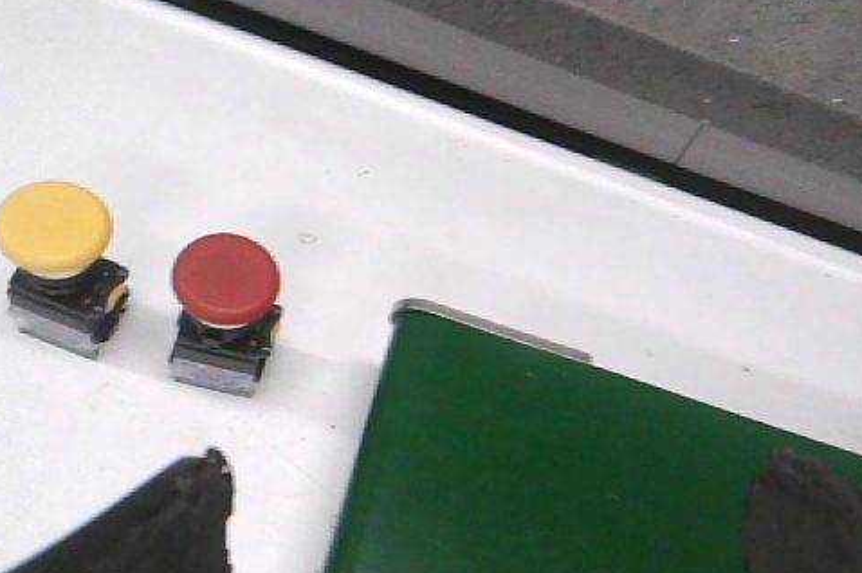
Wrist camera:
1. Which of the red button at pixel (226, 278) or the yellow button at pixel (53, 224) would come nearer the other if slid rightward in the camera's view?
the yellow button
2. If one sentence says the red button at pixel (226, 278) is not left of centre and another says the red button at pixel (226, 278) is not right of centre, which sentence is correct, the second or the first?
the second
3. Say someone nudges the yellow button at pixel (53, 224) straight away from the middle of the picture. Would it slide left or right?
left
